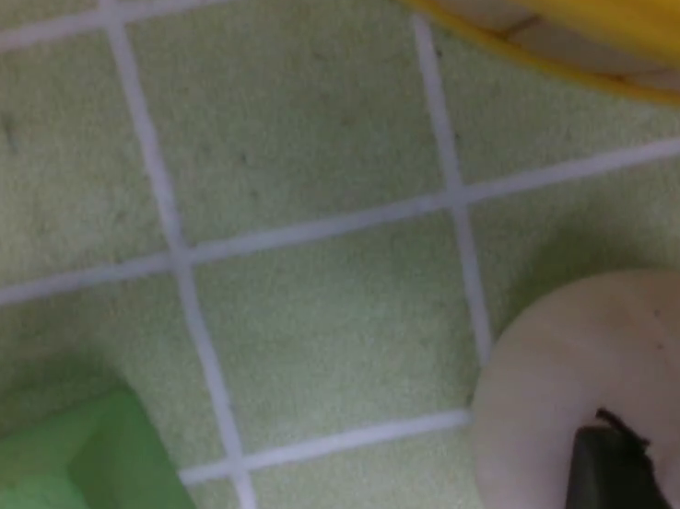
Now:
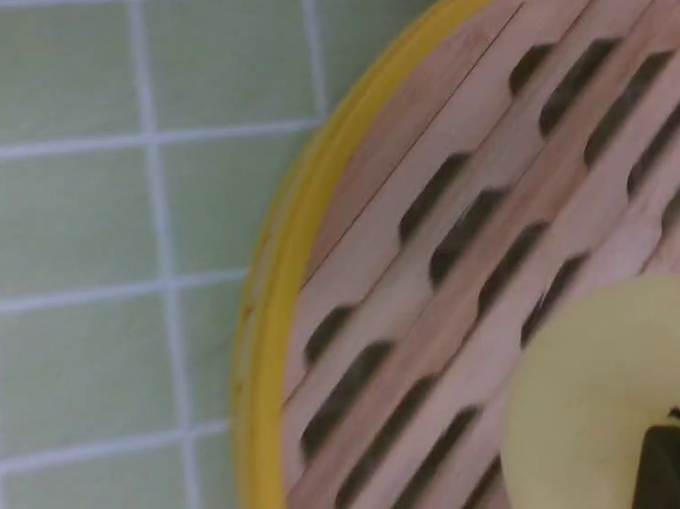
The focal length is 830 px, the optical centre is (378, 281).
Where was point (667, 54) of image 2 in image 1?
out of view
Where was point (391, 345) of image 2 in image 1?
out of view
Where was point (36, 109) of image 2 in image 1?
out of view
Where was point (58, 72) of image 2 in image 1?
out of view
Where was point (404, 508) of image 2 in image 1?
out of view
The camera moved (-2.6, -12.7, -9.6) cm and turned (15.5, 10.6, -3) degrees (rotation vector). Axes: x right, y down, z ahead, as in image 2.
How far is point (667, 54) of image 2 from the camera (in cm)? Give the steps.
Same point in image 1: out of view, so can't triangulate
Depth by eye: about 23.6 cm
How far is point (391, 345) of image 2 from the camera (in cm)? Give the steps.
Same point in image 1: out of view, so can't triangulate
Depth by eye: about 21.6 cm
